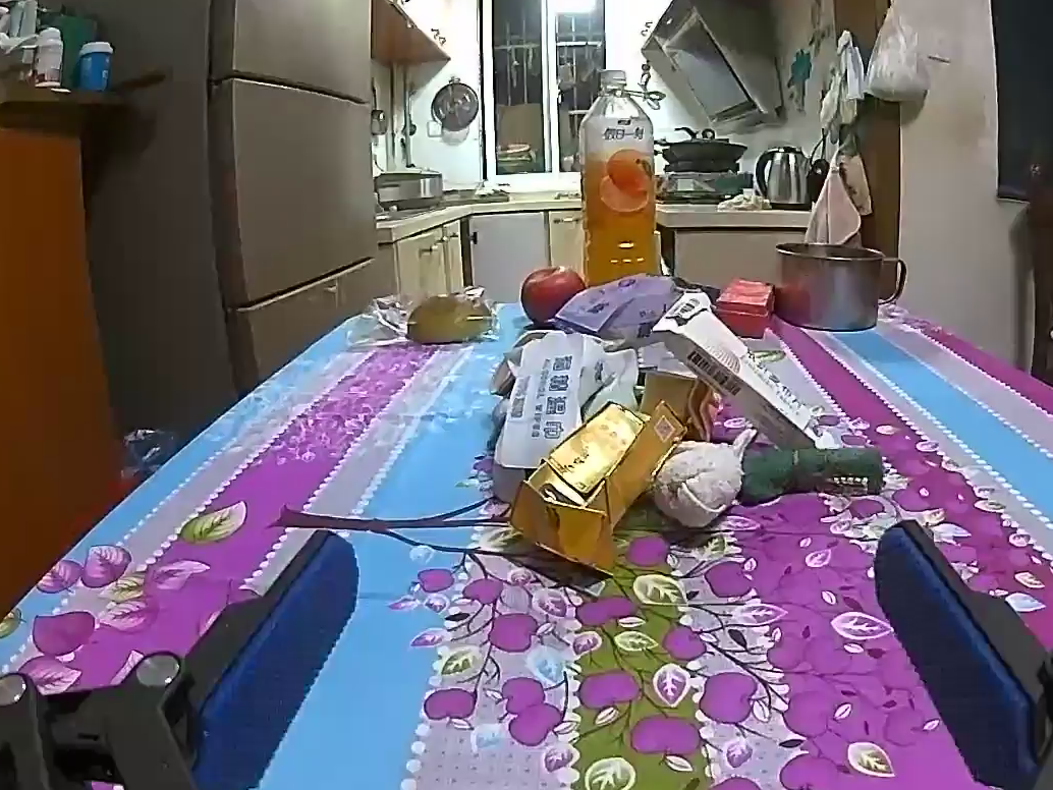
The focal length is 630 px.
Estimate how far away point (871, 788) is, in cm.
13.7
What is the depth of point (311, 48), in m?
0.899
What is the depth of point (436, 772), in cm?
16.2
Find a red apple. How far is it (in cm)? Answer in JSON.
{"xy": [548, 290], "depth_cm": 69.4}
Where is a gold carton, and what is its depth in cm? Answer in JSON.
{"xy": [588, 483], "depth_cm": 25.1}
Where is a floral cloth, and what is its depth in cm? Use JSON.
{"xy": [706, 749], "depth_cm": 16.8}
